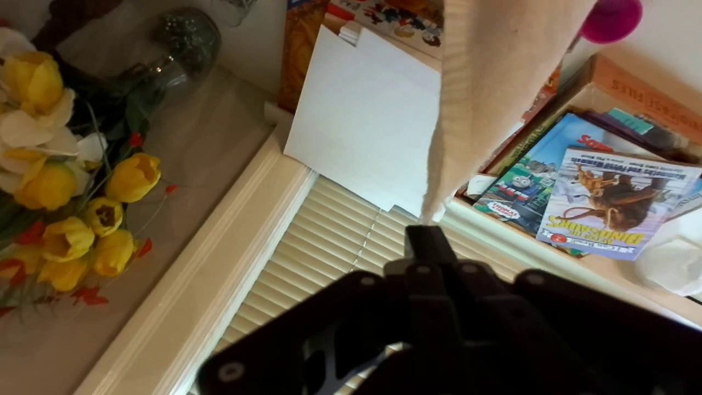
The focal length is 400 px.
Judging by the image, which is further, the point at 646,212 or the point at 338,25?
the point at 646,212

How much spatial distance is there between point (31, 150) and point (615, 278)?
0.877 metres

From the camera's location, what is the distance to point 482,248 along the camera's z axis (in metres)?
0.731

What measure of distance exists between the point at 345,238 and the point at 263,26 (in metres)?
0.378

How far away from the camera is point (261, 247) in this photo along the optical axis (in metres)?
0.623

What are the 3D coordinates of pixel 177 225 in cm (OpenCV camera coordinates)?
(-27.2, 3.8, 62.1)

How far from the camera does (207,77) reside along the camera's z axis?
0.764m

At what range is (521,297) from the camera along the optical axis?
10.5 centimetres

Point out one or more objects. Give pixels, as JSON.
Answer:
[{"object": "white towel", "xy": [488, 93]}]

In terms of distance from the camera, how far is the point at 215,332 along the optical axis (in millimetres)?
556

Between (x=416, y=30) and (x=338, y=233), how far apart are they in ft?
1.135

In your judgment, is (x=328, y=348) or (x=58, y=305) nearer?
(x=328, y=348)

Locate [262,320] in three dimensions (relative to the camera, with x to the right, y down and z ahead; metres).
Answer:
(-0.134, 0.177, 0.595)

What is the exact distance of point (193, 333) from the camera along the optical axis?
21.19 inches

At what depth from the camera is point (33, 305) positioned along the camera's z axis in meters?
0.511

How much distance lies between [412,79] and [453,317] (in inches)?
16.68

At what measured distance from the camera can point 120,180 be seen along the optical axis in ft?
1.678

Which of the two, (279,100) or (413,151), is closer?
(413,151)
